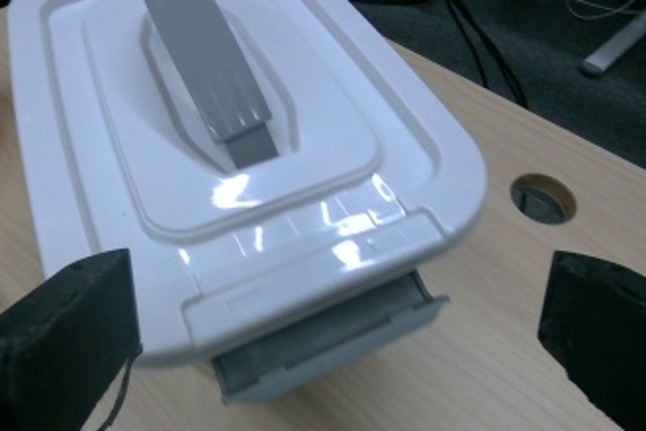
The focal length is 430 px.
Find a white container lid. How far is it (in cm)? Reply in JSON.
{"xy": [263, 239], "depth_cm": 15.2}
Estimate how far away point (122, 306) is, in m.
0.08
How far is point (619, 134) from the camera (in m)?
1.27
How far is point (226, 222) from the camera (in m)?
0.15
